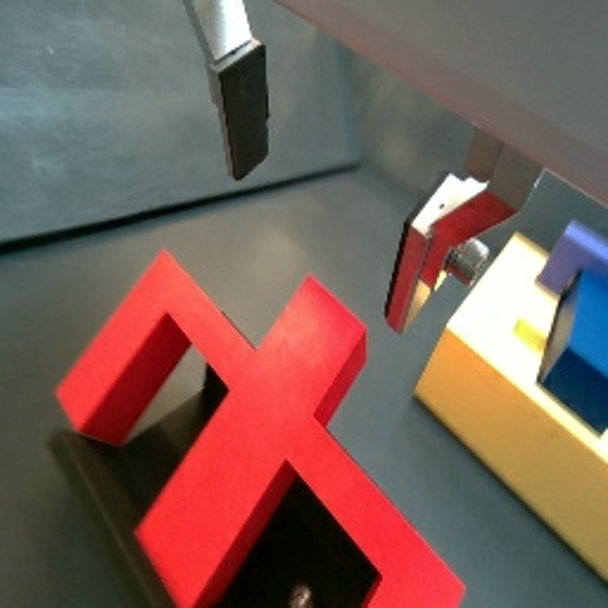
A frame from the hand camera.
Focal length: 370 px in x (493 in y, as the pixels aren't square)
**Question:** How far into the scene is the spot at column 528, row 409, counting from the camera? Use a full sentence.
**Answer:** The spot at column 528, row 409 is at a depth of 0.227 metres.

**Question:** Which one is more in the foreground, the spot at column 233, row 535 or the spot at column 127, row 483? Use a full sentence.
**Answer:** When the spot at column 233, row 535 and the spot at column 127, row 483 are compared by distance to the camera, the closer is the spot at column 233, row 535.

**Question:** depth from camera for the spot at column 181, row 492
Use a full sentence.
**Answer:** The z-distance from the camera to the spot at column 181, row 492 is 0.136 metres.

**Question:** The spot at column 604, row 369 is how far from the camera? Use a full sentence.
**Answer:** Looking through the camera, the spot at column 604, row 369 is about 0.211 metres away.

**Question:** What's the extra depth of the spot at column 466, row 129 beyond the spot at column 592, row 309? Use a full sentence.
**Answer:** Relative to the spot at column 592, row 309, the spot at column 466, row 129 is further back by 0.229 metres.

